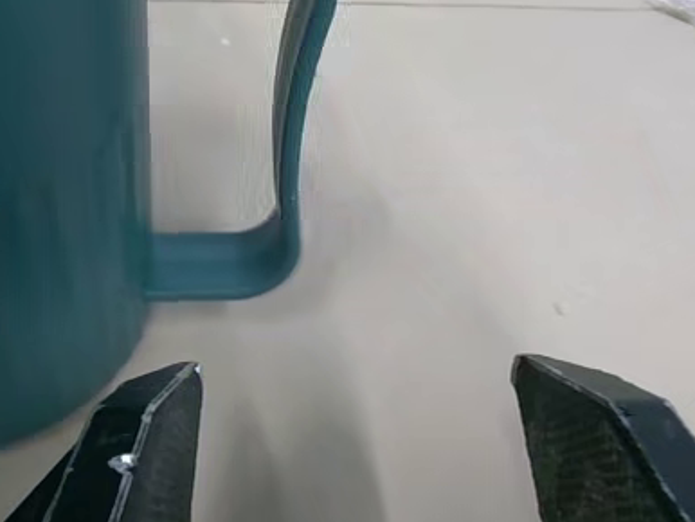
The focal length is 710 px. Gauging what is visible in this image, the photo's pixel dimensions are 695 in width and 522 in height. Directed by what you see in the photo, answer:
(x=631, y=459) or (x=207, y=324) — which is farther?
(x=207, y=324)

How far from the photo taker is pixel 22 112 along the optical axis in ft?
0.255

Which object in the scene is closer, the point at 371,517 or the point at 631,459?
the point at 631,459

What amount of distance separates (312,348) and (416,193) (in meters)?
0.058

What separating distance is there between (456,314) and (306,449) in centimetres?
4.9

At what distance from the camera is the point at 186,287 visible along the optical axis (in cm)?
13.0

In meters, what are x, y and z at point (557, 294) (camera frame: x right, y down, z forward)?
(0.047, 0.008, 0.163)

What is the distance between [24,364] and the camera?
0.103 meters

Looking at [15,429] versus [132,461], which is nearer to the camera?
[132,461]

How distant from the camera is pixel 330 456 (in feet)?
0.397

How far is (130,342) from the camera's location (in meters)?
0.126

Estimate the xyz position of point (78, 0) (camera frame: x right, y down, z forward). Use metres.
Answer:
(-0.030, -0.029, 0.078)

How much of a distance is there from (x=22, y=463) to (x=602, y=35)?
0.844ft

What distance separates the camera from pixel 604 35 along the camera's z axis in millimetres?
283

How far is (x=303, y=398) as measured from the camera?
0.129 meters

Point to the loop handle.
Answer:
(260,90)

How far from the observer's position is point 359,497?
0.116 metres

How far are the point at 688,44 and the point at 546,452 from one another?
0.815 ft
